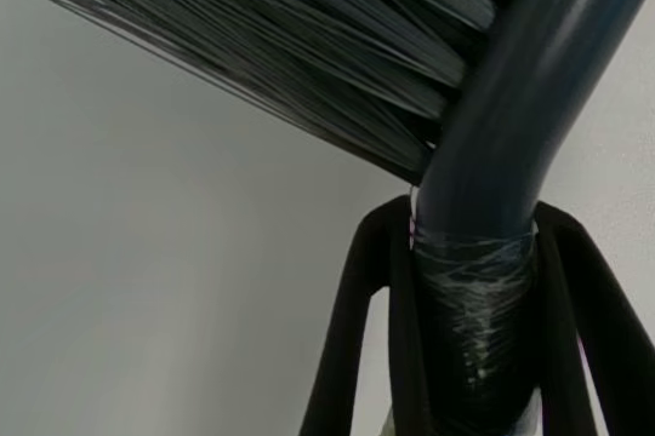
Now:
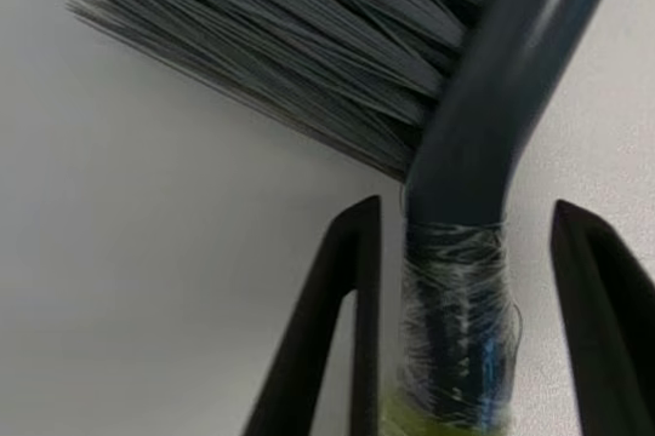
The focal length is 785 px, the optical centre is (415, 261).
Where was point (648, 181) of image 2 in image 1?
out of view
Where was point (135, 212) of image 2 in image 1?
hidden
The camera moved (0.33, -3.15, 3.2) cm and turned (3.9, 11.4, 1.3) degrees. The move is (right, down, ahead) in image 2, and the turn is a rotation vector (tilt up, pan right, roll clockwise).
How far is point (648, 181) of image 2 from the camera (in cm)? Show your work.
Match in image 1: out of view, so can't triangulate
Depth ≈ 15.0 cm
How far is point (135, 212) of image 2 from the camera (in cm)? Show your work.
Match in image 1: hidden, so can't triangulate
Depth ≈ 14.4 cm
